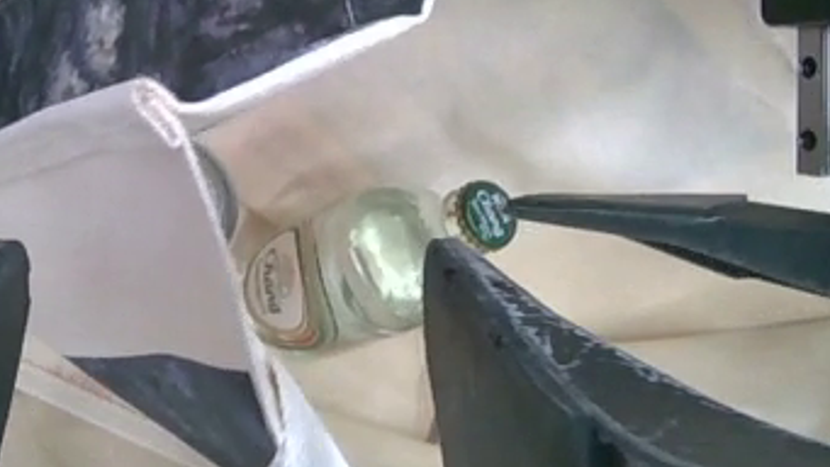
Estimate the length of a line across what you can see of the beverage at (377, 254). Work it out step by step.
Physical span: about 5.9 cm
Opposite edges: (360, 195), (400, 328)
Span in the image = sqrt((400 - 360)^2 + (328 - 195)^2) = 139 px
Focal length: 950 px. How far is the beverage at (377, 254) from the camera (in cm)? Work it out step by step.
Distance from the camera = focal length * physical span / span in the image = 950 * 5.9 / 139 = 40.3 cm
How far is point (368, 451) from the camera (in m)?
0.478
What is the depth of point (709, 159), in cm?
37.1
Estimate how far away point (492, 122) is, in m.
0.418
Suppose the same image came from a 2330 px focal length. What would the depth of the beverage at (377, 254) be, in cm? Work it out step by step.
Distance from the camera = focal length * physical span / span in the image = 2330 * 5.9 / 139 = 98.9 cm
